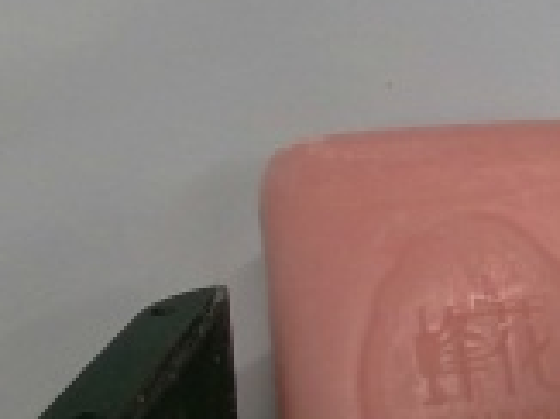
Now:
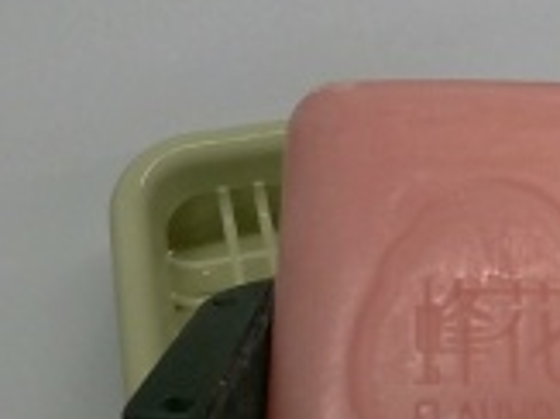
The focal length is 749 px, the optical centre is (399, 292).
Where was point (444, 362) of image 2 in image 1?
moved
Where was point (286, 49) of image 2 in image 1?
out of view
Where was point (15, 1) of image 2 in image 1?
out of view
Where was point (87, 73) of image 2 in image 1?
out of view
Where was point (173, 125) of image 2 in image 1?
out of view
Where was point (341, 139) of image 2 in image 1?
moved
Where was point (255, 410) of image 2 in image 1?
on the gripper
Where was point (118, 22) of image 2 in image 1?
out of view
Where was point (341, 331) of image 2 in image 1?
moved
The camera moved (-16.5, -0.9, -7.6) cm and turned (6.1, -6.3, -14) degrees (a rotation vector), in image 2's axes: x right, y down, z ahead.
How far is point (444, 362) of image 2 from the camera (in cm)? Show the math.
In image 1: it moved, so can't triangulate
Estimated depth ≈ 7.1 cm
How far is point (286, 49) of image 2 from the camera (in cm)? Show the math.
In image 1: out of view, so can't triangulate
Estimated depth ≈ 22.8 cm
